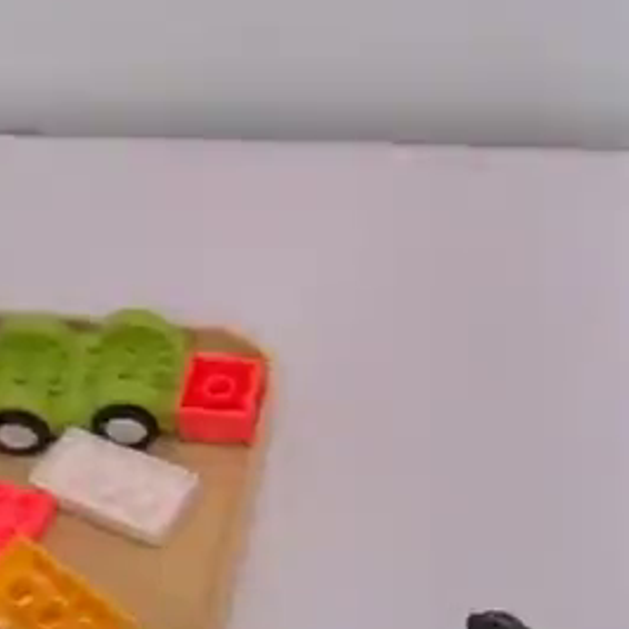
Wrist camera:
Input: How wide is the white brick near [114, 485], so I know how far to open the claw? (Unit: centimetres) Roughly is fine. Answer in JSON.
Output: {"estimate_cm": 3}
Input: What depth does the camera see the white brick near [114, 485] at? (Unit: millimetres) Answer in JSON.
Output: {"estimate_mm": 378}
